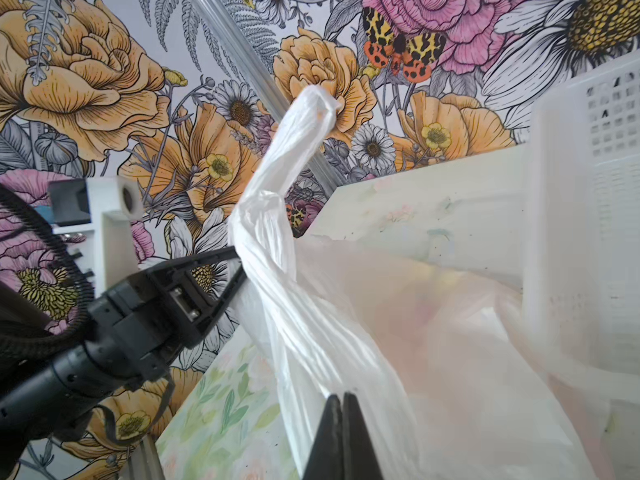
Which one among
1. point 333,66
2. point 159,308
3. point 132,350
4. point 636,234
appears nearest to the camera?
point 132,350

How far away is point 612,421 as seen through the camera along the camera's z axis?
185 millimetres

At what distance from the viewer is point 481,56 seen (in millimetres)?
431

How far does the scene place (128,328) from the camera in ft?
0.622

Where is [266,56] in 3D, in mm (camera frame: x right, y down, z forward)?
(-123, -407, 690)

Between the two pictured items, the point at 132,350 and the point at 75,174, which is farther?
the point at 75,174

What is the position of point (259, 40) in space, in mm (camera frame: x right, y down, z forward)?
(-136, -429, 670)

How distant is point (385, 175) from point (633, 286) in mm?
511

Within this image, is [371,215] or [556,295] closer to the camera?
[556,295]

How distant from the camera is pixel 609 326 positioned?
0.218m

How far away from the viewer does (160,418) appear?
0.597 metres

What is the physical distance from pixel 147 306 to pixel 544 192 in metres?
0.337

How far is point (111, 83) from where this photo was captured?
0.567 metres

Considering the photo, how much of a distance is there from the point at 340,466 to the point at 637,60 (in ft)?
1.468

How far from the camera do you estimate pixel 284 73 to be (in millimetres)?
697

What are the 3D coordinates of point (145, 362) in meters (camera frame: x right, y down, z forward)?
(-0.115, 0.077, 0.191)

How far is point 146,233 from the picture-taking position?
594 mm

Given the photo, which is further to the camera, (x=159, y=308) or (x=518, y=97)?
(x=518, y=97)

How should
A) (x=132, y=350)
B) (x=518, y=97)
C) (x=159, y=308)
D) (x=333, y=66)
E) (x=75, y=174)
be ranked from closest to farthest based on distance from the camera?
(x=132, y=350), (x=159, y=308), (x=518, y=97), (x=75, y=174), (x=333, y=66)

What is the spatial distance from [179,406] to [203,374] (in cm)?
9.7

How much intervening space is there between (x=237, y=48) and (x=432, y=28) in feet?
1.519

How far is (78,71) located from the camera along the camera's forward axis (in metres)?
0.539

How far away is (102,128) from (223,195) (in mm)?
235
